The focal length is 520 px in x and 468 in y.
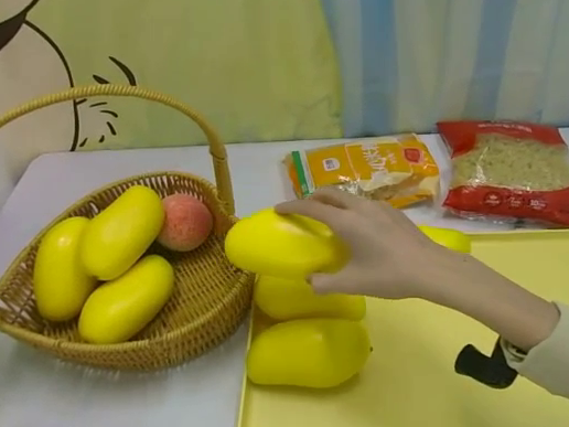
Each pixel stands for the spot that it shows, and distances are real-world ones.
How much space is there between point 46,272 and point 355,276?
0.351m

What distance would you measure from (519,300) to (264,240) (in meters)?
0.205

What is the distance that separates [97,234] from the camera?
54.7 centimetres

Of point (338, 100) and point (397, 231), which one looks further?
point (338, 100)

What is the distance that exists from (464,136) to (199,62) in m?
0.387

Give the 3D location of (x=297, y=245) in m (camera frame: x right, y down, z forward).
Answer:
(0.012, 0.029, 0.437)

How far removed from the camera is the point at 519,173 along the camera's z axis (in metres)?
0.638

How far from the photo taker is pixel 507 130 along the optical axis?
0.686m

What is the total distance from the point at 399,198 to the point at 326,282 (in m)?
0.310

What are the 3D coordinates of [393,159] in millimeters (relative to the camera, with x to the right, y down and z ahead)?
(146, -81, 678)

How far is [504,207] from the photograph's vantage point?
2.029 ft

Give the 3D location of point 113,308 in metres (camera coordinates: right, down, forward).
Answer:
(-0.167, 0.101, 0.541)

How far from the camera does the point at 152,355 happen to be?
1.660ft

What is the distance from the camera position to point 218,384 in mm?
526

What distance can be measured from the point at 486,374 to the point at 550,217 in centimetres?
31.0

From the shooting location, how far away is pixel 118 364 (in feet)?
1.661

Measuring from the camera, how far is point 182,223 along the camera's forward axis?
597mm

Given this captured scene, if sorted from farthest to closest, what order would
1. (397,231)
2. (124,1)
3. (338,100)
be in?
(338,100) > (124,1) > (397,231)

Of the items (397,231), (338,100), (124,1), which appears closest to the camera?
(397,231)

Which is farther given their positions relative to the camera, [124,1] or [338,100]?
[338,100]

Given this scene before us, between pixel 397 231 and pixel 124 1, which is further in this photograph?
pixel 124 1

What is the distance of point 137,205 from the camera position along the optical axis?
0.570 m

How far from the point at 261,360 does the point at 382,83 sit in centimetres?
42.7
